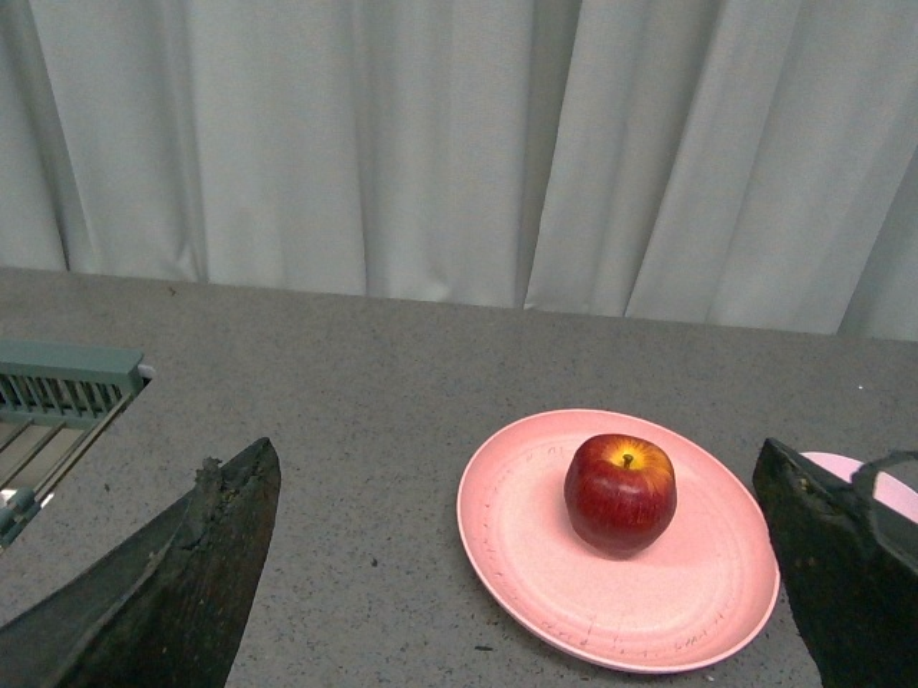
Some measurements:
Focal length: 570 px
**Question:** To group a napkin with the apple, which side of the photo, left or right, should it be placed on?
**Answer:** Right

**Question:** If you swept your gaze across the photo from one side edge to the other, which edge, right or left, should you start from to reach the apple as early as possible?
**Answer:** Right

